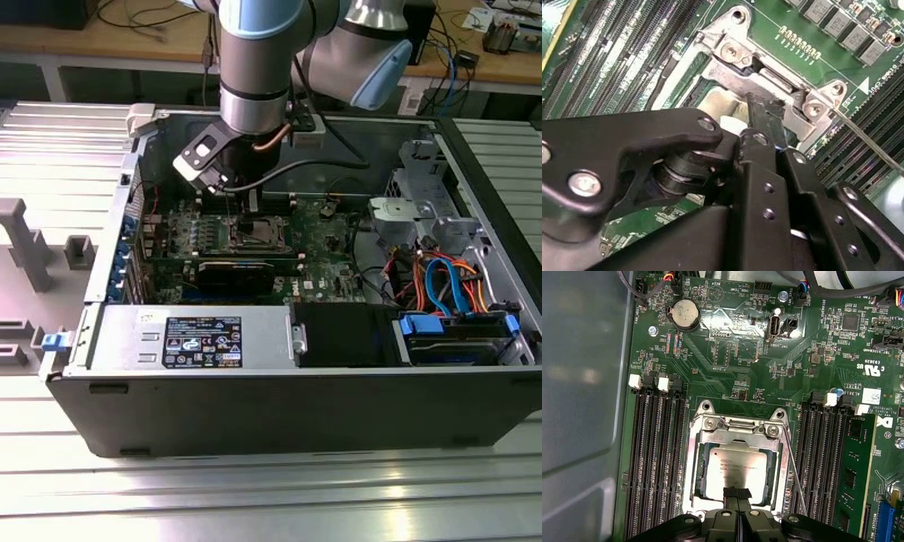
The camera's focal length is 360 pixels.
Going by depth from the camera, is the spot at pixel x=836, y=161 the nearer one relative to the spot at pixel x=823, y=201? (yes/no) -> No
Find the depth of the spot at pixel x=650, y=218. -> 20.1 cm
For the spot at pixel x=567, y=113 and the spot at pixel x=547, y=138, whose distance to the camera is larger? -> The spot at pixel x=567, y=113
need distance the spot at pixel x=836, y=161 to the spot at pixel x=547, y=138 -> 14.3 cm
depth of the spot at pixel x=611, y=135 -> 8.6 cm
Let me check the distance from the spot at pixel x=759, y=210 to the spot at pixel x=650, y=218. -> 13.1 cm
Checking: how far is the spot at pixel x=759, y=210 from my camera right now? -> 8.3 cm
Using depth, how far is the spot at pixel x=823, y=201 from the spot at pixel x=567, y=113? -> 12.2 cm
